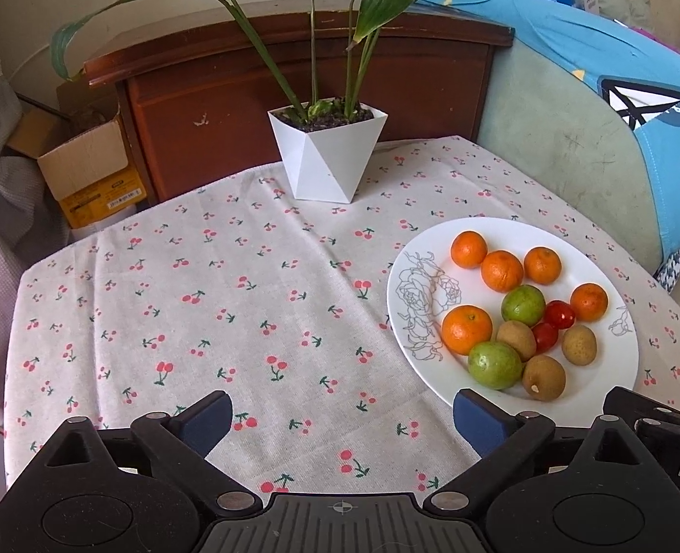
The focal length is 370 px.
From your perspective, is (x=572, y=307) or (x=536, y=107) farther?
(x=536, y=107)

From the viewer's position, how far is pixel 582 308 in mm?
227

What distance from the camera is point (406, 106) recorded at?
1.355 feet

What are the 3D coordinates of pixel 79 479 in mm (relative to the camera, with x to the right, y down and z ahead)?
(-55, 41, 53)

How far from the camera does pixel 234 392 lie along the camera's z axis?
208mm

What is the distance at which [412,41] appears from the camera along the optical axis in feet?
1.141

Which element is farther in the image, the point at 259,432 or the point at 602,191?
the point at 602,191

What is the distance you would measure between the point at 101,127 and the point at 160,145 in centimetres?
15.0

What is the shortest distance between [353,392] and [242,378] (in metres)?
0.070

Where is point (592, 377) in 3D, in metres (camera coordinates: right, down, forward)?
(0.175, 0.066, 0.202)

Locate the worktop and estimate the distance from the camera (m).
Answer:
(196, 311), 0.252 m

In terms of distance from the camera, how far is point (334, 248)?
298 mm

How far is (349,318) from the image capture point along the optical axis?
25.1cm

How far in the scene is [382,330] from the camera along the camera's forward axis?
0.794 ft

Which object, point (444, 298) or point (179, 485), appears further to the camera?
point (444, 298)

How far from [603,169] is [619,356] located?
249 mm

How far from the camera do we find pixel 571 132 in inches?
14.13

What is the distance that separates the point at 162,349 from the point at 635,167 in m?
0.484
